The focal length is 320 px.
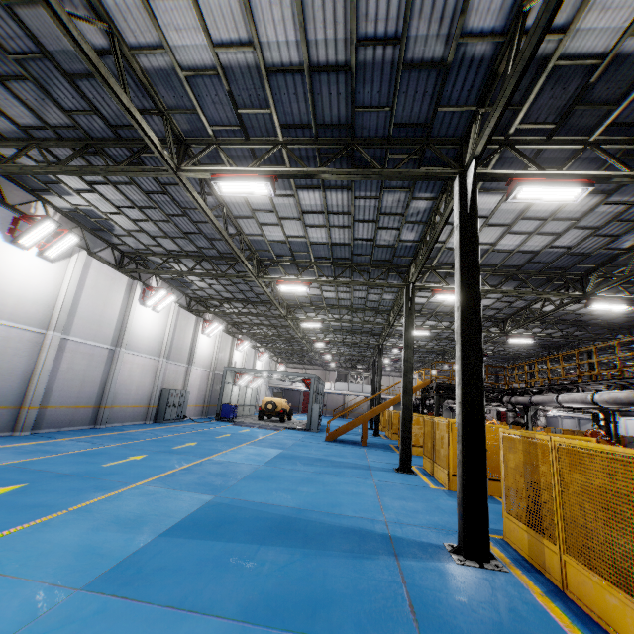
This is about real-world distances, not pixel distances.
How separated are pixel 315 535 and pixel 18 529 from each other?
4.86 m

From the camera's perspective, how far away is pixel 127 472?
348 inches

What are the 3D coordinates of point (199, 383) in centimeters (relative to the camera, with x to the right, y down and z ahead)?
(-991, 564, 2675)

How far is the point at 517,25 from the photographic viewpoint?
5398mm

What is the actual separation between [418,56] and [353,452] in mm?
16272

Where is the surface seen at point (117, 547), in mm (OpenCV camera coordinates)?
(-3025, 3491, 4805)

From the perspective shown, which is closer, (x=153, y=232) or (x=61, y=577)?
(x=61, y=577)

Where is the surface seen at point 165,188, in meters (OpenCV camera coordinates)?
(-5.38, -4.57, 11.30)

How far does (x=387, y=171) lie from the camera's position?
797 centimetres

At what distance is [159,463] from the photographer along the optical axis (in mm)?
10234

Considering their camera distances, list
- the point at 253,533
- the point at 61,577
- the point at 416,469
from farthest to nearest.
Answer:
the point at 416,469
the point at 253,533
the point at 61,577

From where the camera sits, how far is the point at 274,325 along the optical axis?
3114cm

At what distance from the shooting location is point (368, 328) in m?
28.6

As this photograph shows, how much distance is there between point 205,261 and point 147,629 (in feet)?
51.9

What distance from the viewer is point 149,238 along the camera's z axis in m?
15.3

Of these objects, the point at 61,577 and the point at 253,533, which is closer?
the point at 61,577

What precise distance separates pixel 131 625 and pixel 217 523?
2844 millimetres

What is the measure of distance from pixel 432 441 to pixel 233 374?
65.8 ft

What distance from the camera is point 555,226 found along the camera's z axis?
11.2m

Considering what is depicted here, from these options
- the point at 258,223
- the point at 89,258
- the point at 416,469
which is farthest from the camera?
the point at 89,258

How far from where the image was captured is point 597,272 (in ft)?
44.3

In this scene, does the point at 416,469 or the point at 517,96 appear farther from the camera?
the point at 416,469

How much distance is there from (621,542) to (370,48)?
8821 mm
